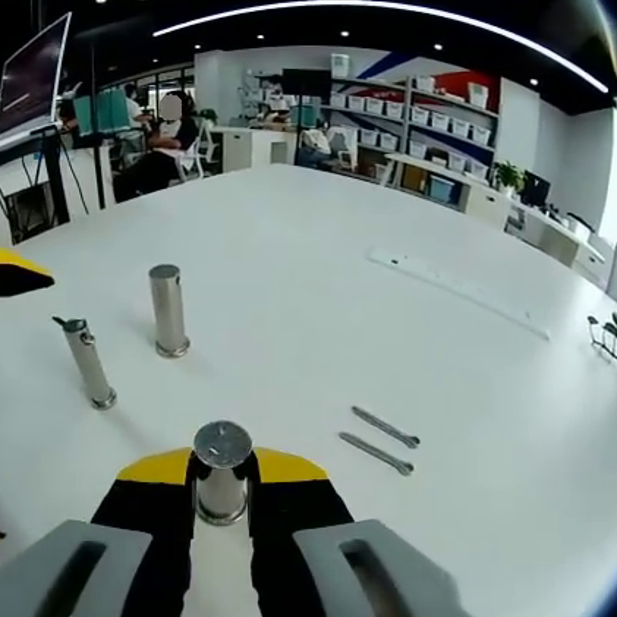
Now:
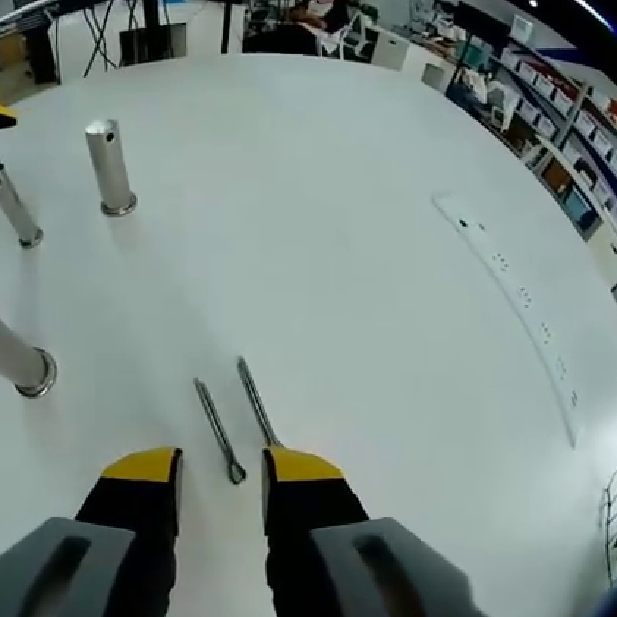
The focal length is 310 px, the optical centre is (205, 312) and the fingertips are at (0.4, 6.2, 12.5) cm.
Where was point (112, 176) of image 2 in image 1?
[173, 317]
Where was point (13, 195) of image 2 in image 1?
[97, 351]
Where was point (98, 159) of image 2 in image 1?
[164, 301]
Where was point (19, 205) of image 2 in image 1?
[96, 363]
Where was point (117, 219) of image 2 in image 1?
[178, 357]
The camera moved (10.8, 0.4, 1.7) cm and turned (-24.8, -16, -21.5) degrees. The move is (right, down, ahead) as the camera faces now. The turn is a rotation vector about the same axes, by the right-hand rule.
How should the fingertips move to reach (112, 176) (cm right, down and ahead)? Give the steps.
Match in image 1: (173, 317)
Lens distortion: large, but it mostly cancels out here
Without the rotation = (173, 317) rotated by (24.8, 16, 21.5) degrees = (289, 180)
Parallax in x = 289 - 112 = 177 px
Pixels from centre = 289 - 205 = 84 px
Depth = (focal length × move right - pixels from centre × move ahead) / parallax = (310 × 10.8 - 84 × 1.7) / 177 = (3348 - 142.8) / 177 = 3205.2 / 177 = 18.1 cm
Right of the camera ≈ -6.1 cm
Down from the camera ≈ -8.8 cm
Offset = (right, down, depth) - fingertips = (-6.1, -8.8, 18.1) - (0.4, 6.2, 12.5) = (-6.5, -15.0, 5.6) cm
Between the fingers? no
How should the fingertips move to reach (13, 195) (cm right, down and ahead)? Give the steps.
Match in image 1: (97, 351)
Lens distortion: too large to triangulate
Depth by eye ≈ 14.8 cm
Right of the camera ≈ -11.3 cm
Down from the camera ≈ -6.9 cm
Offset = (right, down, depth) - fingertips = (-11.3, -6.9, 14.8) - (0.4, 6.2, 12.5) = (-11.7, -13.1, 2.3) cm
Between the fingers? no
